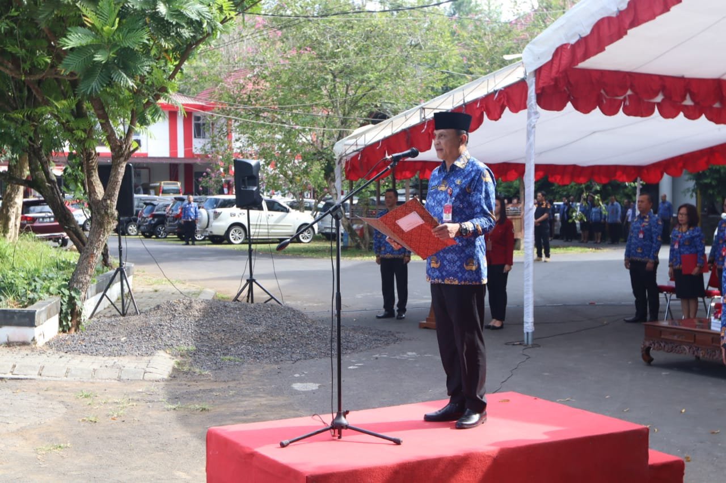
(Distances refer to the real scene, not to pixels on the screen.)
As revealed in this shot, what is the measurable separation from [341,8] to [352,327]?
15.1 meters

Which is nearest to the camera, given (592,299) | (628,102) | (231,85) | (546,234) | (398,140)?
(628,102)

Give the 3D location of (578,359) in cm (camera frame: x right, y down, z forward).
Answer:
(243, 134, 903)

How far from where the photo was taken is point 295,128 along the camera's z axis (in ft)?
80.6

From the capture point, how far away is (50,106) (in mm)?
10867

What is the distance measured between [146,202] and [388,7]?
51.1ft

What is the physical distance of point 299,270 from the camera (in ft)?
64.2

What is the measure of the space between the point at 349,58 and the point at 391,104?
2.16m

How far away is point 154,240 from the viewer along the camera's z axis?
3250cm

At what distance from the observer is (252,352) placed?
9.68 metres

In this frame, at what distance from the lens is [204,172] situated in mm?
50156

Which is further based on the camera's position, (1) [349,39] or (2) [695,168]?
(1) [349,39]

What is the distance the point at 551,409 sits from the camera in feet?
17.1

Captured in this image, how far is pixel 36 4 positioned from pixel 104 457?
21.1ft

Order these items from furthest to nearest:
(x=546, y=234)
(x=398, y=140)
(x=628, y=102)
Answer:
1. (x=546, y=234)
2. (x=398, y=140)
3. (x=628, y=102)

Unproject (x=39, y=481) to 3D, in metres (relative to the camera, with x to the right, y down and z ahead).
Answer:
(-2.07, 1.54, 5.12)

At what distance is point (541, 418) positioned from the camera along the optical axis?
495 cm

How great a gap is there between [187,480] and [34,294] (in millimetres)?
5654

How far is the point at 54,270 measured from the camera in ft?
39.9

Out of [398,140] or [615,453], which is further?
[398,140]

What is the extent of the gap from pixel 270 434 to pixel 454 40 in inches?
978

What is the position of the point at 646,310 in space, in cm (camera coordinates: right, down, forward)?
(416, 101, 1177)

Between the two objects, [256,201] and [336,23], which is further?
[336,23]
